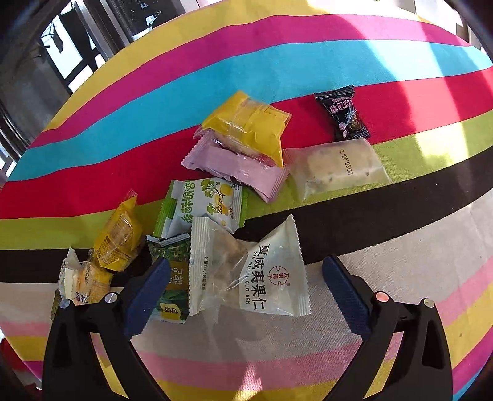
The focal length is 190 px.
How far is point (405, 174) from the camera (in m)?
0.123
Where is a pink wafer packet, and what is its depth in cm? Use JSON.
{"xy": [237, 167], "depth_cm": 14.6}
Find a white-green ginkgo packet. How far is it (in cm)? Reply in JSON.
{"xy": [203, 204], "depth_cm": 13.2}
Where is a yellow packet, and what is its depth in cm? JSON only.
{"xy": [250, 126], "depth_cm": 13.3}
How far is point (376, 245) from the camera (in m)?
0.108
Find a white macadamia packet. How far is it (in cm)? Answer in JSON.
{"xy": [262, 271], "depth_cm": 10.8}
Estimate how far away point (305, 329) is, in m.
0.095
